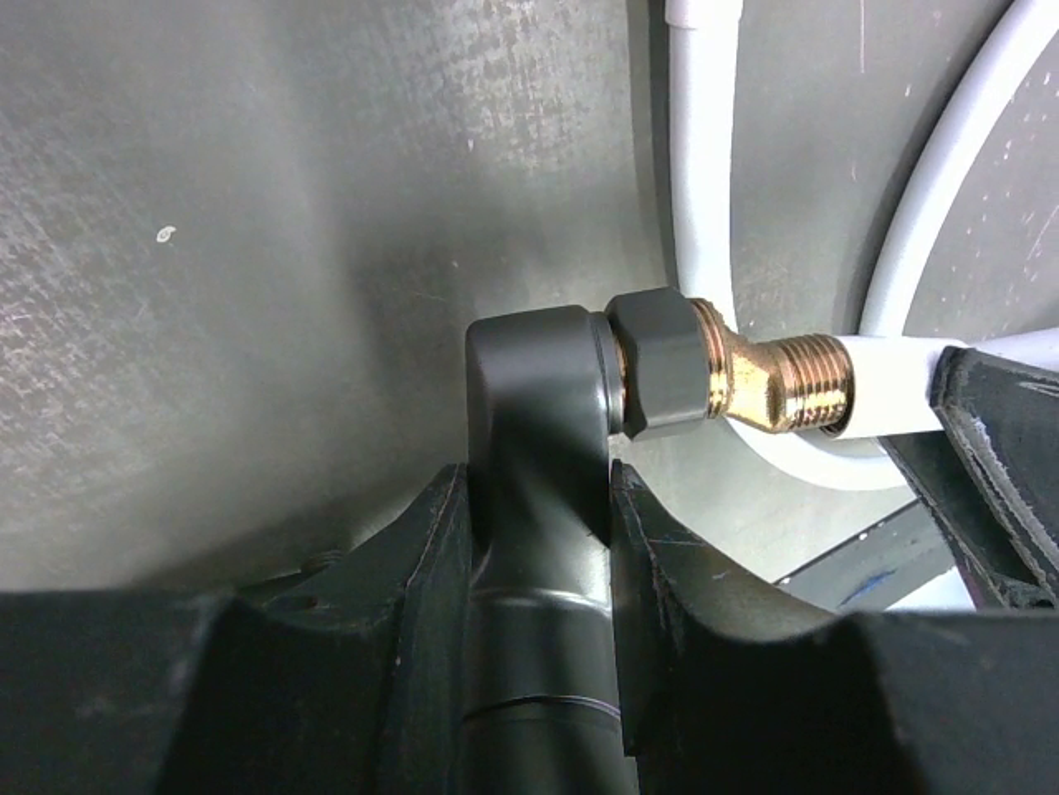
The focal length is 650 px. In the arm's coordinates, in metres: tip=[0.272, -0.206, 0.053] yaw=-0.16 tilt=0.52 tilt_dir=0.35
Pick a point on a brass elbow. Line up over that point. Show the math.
Brass elbow: at (781, 385)
Where the gripper would land: (542, 481)
Gap right in the picture ≈ 0.042 m
Gap up in the picture ≈ 0.029 m
Picture right, in the arm's axes = (cos(yaw), sin(yaw)) = (cos(-0.16), sin(-0.16)) = (0.987, -0.159)
Picture up, in the arm's axes = (-sin(yaw), cos(yaw)) = (0.159, 0.987)
Move = gap right × picture right + gap up × picture up = 0.042 × (0.987, -0.159) + 0.029 × (0.159, 0.987) = (0.046, 0.022) m
Goal = tip + move = (0.272, -0.206) + (0.046, 0.022) = (0.318, -0.184) m
Length of the move = √(0.046² + 0.022²) = 0.051 m
Lined up before the move (within 0.02 m)? 0.051 ≥ 0.02, so no
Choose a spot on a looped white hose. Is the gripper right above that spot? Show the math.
Looped white hose: at (704, 37)
Where the gripper would land: (542, 481)
Gap right in the picture ≈ 0.048 m
Gap up in the picture ≈ 0.086 m
Picture right, in the arm's axes = (cos(yaw), sin(yaw)) = (cos(-0.16), sin(-0.16)) = (0.987, -0.159)
Picture up, in the arm's axes = (-sin(yaw), cos(yaw)) = (0.159, 0.987)
Move = gap right × picture right + gap up × picture up = 0.048 × (0.987, -0.159) + 0.086 × (0.159, 0.987) = (0.061, 0.077) m
Goal = tip + move = (0.272, -0.206) + (0.061, 0.077) = (0.333, -0.129) m
Length of the move = √(0.061² + 0.077²) = 0.098 m
Lined up (within 0.02 m)? 0.098 ≥ 0.02, so no
